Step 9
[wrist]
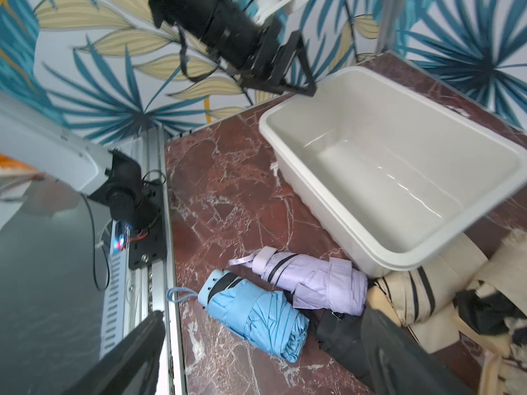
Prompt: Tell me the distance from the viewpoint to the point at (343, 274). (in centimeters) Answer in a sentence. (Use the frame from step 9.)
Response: Its depth is about 29.9 cm.

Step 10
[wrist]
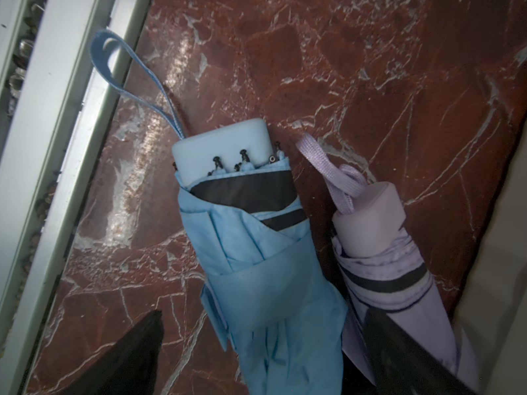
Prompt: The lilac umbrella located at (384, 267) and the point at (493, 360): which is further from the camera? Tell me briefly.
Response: The point at (493, 360), by depth.

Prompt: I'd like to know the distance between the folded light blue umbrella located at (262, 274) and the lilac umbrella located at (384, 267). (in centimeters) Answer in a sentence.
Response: My estimate is 6.8 cm.

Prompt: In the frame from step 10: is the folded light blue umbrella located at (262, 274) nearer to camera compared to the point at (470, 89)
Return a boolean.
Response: True

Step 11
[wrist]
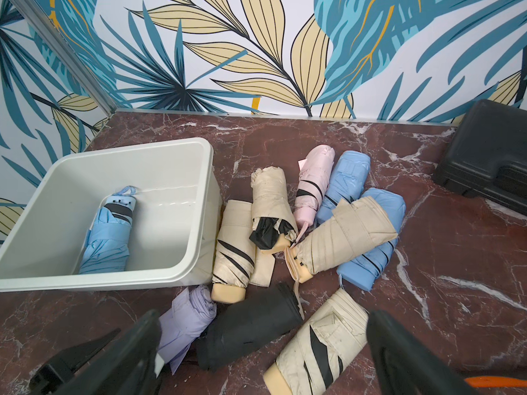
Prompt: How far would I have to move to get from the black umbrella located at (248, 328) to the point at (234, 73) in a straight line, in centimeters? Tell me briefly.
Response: Just about 52.4 cm.

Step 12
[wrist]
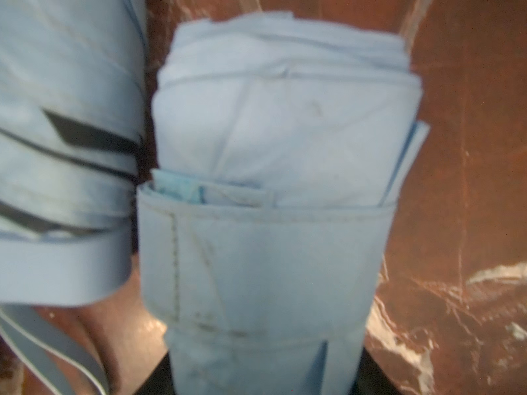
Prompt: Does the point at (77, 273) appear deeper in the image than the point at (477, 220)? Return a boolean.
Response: False

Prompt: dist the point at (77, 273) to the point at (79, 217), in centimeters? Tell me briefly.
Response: Best guess: 2.0 cm.

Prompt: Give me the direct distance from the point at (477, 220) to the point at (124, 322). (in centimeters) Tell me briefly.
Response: About 17.0 cm, straight-line.

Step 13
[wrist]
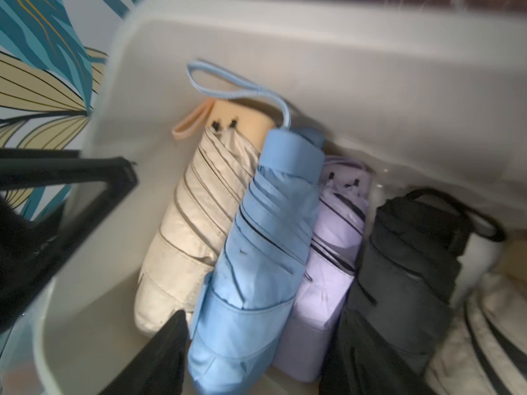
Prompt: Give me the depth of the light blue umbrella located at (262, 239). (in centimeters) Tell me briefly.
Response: 12.7 cm from the camera.

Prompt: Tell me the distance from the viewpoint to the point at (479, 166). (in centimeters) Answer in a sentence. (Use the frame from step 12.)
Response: It's 9.8 cm away.

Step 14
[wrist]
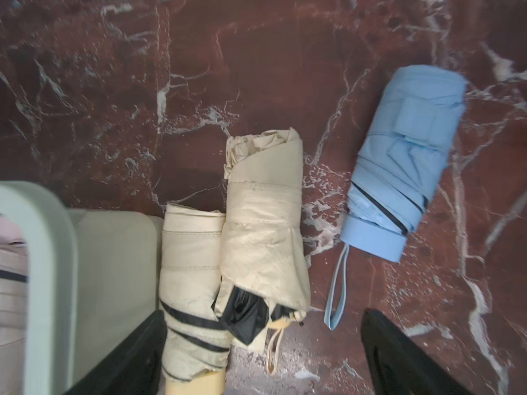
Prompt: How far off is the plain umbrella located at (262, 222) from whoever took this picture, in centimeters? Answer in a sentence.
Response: I'd say 17.3 cm.

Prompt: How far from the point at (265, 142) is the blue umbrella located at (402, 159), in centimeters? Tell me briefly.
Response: 11.4 cm or so.

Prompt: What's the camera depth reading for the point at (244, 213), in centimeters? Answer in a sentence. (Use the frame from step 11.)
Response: It's 40.4 cm away.

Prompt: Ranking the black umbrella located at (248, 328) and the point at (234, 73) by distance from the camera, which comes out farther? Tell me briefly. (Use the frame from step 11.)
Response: The point at (234, 73), I'd say.

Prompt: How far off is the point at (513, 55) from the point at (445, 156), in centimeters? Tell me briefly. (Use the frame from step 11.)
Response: About 21.6 cm, straight-line.

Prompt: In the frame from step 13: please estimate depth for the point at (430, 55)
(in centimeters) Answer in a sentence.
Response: It's about 6.6 cm away.

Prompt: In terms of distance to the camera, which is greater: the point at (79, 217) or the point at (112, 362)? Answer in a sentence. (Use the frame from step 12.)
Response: The more distant is the point at (112, 362).

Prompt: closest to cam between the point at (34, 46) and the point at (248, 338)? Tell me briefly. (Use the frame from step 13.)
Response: Looks like the point at (248, 338).

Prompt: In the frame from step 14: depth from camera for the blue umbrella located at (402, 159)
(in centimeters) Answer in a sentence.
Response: The depth is 18.3 cm.

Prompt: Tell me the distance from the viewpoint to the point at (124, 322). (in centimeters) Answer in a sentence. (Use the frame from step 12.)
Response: Its depth is about 10.4 cm.

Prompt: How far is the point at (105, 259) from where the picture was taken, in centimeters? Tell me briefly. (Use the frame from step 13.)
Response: Depth: 15.0 cm.

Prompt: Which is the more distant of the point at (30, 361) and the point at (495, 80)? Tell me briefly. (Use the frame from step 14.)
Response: The point at (495, 80), by depth.

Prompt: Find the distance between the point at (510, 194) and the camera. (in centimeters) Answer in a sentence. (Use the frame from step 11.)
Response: It's about 35.0 cm away.

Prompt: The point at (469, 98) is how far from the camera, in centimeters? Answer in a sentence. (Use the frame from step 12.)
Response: I'd estimate 9.2 cm.

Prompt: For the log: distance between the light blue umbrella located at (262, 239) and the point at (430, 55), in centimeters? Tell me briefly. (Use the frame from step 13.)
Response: Looks like 10.1 cm.

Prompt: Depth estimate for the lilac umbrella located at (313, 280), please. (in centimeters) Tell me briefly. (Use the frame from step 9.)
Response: Looks like 30.2 cm.

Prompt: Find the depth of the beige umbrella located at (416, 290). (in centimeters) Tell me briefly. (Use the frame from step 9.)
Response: About 28.9 cm from the camera.

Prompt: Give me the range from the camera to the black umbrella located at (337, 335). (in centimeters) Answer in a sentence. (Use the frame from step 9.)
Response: The black umbrella located at (337, 335) sits about 27.9 cm away.

